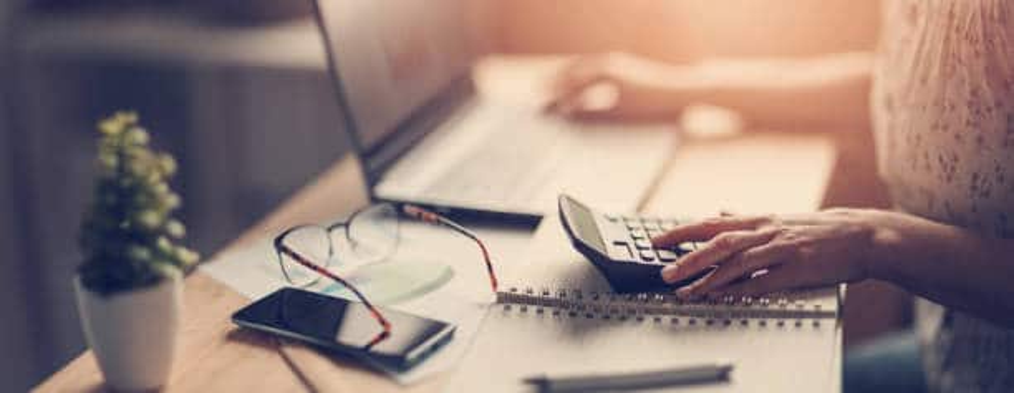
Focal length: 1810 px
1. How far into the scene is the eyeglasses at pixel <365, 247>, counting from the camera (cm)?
129.2 cm.
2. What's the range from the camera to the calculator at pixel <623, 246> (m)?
1.188 m.
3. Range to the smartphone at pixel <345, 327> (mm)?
1131 mm.
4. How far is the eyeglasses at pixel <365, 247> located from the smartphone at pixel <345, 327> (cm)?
16.7 cm.
